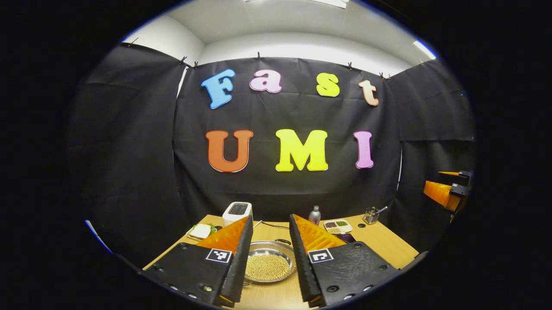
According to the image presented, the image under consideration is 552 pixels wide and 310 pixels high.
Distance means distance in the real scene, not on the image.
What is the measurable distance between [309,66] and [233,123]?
2.501ft

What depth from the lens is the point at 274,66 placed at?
0.82 metres

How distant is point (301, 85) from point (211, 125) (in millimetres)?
683

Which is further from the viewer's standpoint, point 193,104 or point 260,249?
point 193,104

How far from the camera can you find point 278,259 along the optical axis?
394mm

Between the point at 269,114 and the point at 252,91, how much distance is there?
0.23 meters

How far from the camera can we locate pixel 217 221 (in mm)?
705

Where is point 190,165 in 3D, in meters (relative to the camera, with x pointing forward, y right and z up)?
(0.812, -0.563, -0.057)

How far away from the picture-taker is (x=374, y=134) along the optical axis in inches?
30.71

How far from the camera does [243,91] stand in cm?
81.6

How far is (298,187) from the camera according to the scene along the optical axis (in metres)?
0.84

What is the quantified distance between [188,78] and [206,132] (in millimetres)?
596

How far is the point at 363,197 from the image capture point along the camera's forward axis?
79.5 cm

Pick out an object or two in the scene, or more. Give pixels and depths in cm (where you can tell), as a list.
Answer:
- pot (269,267)
- cup (370,215): 59.4 cm
- tabletop (388,241)

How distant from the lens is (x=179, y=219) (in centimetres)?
71.8

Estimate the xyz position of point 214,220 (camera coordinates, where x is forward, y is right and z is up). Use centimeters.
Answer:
(70.9, -36.8, -43.9)

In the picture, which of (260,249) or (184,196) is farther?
(184,196)
